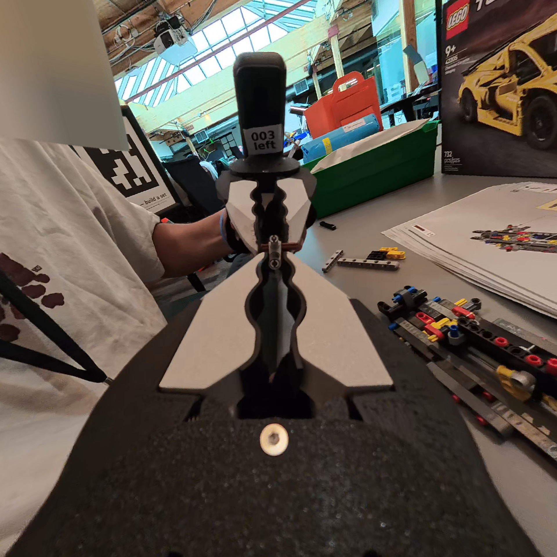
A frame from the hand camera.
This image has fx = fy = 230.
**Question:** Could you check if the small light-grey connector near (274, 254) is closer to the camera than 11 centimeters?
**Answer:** No

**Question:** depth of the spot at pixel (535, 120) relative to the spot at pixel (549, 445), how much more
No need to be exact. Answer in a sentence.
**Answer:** I'd say 20 centimeters.

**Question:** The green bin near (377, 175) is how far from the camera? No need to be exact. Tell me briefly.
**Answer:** About 50 centimeters.

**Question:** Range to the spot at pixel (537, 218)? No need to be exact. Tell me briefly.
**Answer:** 27 centimeters from the camera.

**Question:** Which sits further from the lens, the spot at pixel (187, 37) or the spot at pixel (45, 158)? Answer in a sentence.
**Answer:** The spot at pixel (187, 37) lies farther out.

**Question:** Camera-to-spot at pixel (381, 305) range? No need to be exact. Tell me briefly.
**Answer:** Roughly 24 centimeters.

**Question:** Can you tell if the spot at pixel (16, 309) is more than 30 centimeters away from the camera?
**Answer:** No

